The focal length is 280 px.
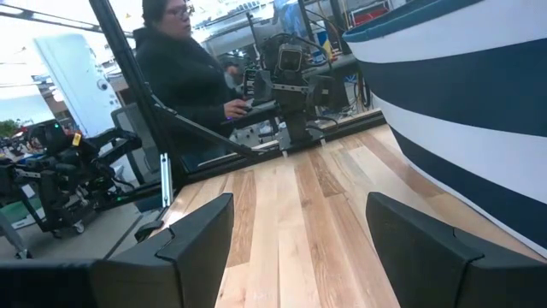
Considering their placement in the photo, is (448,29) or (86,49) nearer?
(448,29)

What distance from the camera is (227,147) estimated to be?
30.17 inches

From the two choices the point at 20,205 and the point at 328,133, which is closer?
the point at 328,133

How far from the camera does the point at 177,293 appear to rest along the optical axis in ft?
0.195

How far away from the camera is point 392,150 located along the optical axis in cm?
58.0

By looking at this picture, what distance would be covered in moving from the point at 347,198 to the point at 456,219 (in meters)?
0.164

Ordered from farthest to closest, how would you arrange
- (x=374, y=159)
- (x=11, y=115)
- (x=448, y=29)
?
(x=11, y=115)
(x=374, y=159)
(x=448, y=29)

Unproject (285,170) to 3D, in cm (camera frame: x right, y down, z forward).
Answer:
(2.7, 3.5, 66.7)

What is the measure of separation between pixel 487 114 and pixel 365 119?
23.76 inches

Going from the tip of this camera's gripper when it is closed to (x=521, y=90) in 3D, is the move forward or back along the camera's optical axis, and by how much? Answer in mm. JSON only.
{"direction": "forward", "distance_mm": 65}

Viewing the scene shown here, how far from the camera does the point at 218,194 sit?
0.664 m

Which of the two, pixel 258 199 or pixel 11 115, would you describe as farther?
pixel 11 115

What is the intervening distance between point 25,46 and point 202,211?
4.718 meters

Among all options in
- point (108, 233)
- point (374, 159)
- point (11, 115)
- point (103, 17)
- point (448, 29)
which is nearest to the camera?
point (448, 29)

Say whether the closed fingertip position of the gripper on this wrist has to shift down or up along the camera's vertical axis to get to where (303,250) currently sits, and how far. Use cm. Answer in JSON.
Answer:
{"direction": "down", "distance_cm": 11.1}

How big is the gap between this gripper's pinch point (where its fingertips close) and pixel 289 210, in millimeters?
391

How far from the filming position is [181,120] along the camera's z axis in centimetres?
73.1

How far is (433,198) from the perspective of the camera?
0.397 meters

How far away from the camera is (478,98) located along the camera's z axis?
211 millimetres

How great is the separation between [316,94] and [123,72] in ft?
1.591

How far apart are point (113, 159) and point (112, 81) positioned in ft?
10.959

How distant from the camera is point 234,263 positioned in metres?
0.405

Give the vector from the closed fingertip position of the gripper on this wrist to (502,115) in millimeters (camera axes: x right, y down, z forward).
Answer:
(155, -48, 90)

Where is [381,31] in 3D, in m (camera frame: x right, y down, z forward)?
(0.102, -0.119, 0.263)

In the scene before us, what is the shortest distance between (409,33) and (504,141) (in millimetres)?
113

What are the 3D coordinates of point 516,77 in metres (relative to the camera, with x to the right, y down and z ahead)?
(0.151, -0.049, 0.172)

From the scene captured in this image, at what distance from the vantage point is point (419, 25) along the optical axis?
8.46 inches
